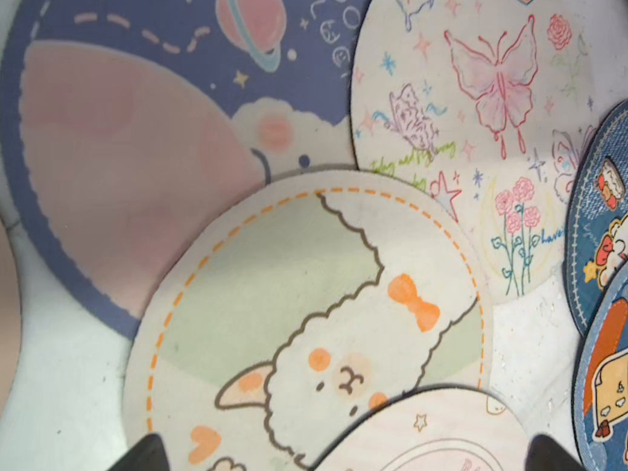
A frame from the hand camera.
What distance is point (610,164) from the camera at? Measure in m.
0.24 m
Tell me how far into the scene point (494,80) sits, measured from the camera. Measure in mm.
209 mm
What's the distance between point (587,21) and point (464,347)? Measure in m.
0.20 m
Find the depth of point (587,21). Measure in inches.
9 in
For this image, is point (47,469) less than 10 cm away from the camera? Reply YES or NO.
NO
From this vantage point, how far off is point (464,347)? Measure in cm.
21 cm
